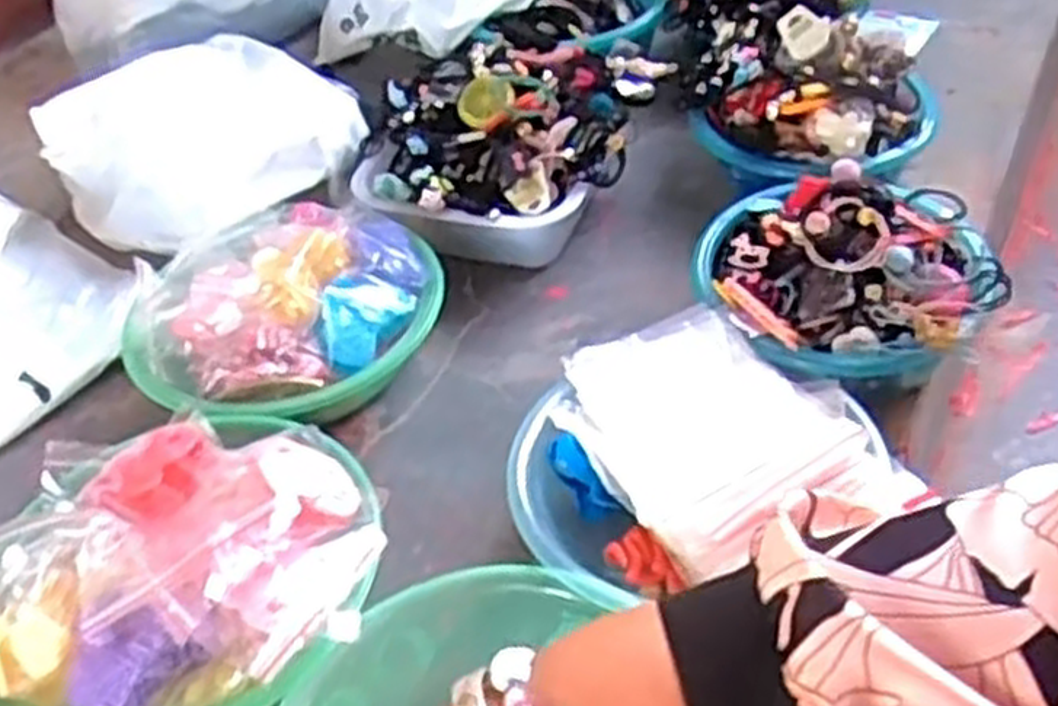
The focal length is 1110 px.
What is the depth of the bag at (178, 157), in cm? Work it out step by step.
Opposite edges: (77, 221), (350, 91)
Physical size: about 29.4 cm
Size in the image = sqrt((350 - 77)^2 + (221 - 91)^2) = 302 px
Depth = focal length * physical size / size in the image = 1110 * 29.4 / 302 = 108.1 cm
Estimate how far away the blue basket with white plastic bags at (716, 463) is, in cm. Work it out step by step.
Opposite edges: (514, 524), (858, 402)
Physical size: about 24.6 cm
Size in the image = sqrt((858 - 514)^2 + (524 - 402)^2) = 365 px
Depth = focal length * physical size / size in the image = 1110 * 24.6 / 365 = 74.8 cm
